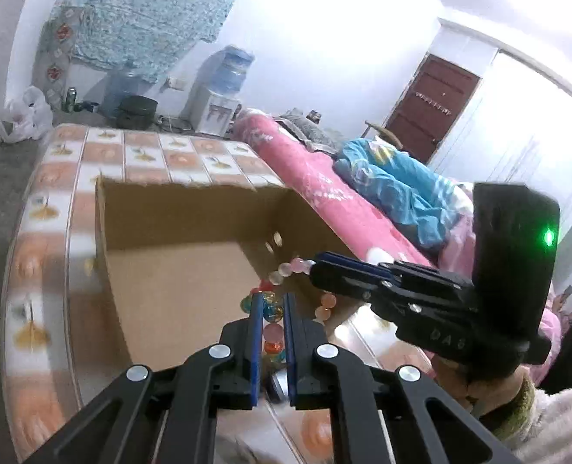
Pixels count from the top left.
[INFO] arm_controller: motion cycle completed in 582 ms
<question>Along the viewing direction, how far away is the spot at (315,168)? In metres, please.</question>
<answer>Somewhere near 0.821 m.</answer>
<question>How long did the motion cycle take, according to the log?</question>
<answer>582 ms</answer>
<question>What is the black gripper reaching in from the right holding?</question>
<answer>A string of colourful beads</answer>
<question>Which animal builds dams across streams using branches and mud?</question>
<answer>The beaver</answer>
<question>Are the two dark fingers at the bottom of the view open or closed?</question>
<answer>They are open, with a gap between them.</answer>
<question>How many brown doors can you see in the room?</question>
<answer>There is one brown door.</answer>
